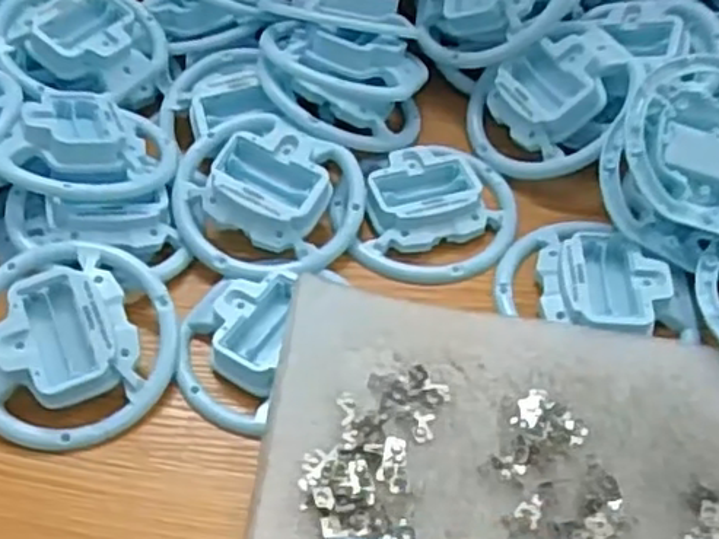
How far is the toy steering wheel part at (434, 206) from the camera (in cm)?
47.7
